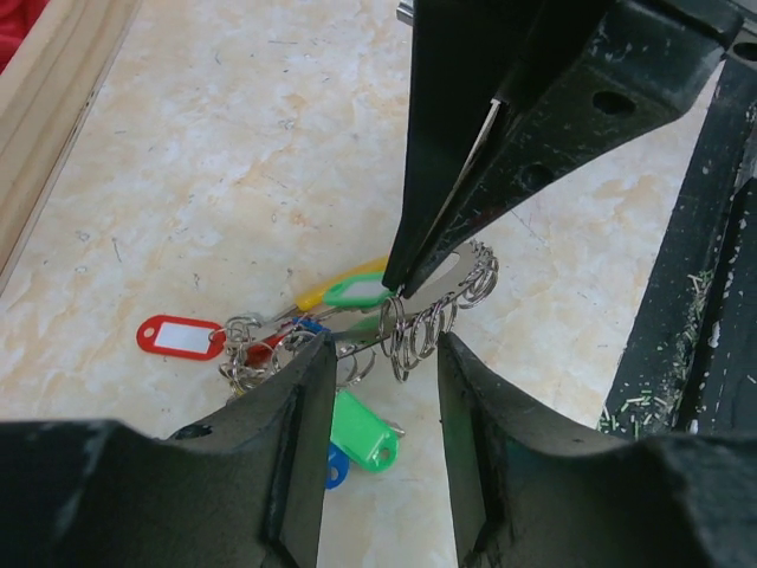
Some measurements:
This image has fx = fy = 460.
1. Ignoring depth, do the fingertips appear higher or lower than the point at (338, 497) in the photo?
higher
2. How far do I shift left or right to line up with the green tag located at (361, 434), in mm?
left by 12 mm
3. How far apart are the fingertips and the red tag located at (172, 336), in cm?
approximately 15.3 cm
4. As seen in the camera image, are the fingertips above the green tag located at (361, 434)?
yes
